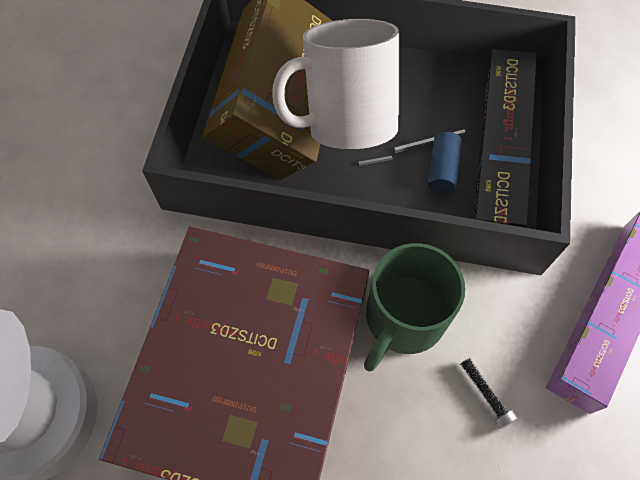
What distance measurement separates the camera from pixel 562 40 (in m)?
0.636

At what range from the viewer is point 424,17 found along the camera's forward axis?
66.0 cm

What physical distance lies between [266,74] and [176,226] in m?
0.174

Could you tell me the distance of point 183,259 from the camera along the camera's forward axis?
530 millimetres

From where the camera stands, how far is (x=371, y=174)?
63.6 cm

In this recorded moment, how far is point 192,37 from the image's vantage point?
0.619m

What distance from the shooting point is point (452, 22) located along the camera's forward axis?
659mm

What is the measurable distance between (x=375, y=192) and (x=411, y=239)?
7.6cm

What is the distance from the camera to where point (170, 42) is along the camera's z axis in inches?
28.04

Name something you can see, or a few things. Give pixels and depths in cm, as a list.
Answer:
- mug [346, 83]: 51.2 cm
- bolt [489, 395]: 53.4 cm

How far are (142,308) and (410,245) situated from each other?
0.257m

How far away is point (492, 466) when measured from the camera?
52.2 centimetres

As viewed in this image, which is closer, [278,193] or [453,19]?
[278,193]

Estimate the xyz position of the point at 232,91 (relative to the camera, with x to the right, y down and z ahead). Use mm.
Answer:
(-81, -137, 568)

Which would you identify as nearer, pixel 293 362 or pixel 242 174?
pixel 293 362

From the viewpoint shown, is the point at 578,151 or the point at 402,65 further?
the point at 402,65

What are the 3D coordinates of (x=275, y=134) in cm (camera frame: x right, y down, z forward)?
(-4.1, -9.7, 56.4)

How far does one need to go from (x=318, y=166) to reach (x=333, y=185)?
0.027 metres
